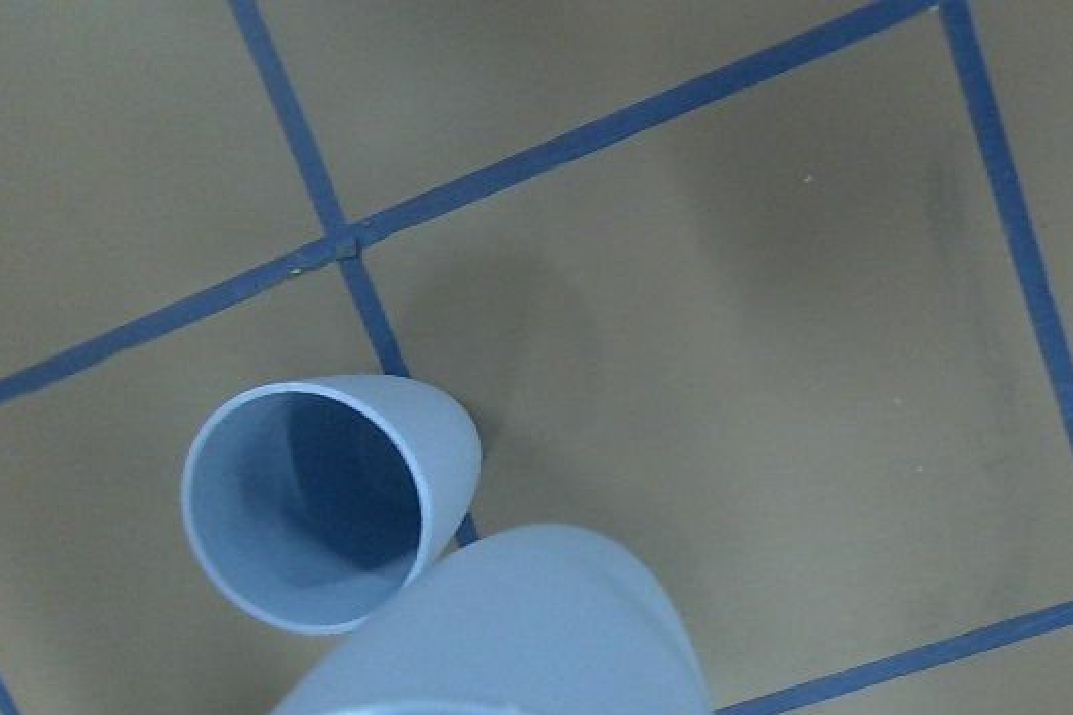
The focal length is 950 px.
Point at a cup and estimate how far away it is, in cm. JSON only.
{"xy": [330, 487], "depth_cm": 36.1}
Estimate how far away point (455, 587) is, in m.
0.166
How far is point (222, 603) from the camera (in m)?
0.414
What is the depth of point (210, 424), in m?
0.276
